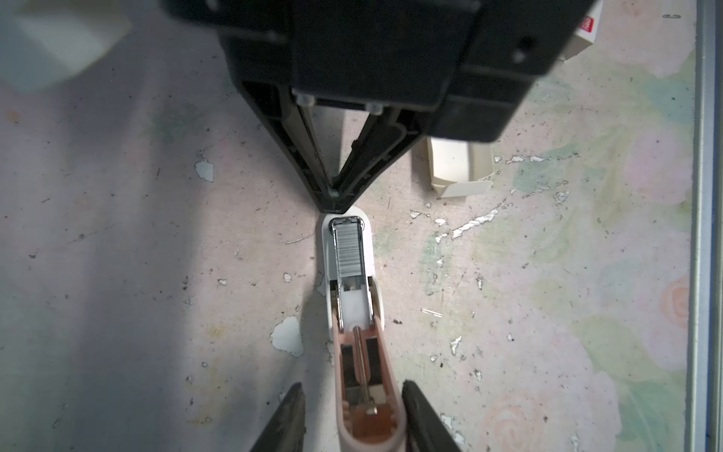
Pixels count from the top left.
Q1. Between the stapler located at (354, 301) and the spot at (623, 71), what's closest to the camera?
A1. the stapler located at (354, 301)

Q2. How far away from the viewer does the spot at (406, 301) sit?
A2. 14.9 cm

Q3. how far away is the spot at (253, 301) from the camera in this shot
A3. 14.3 cm

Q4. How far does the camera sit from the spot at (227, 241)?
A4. 14.4 cm

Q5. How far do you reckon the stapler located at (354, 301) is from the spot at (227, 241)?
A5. 7.8 cm

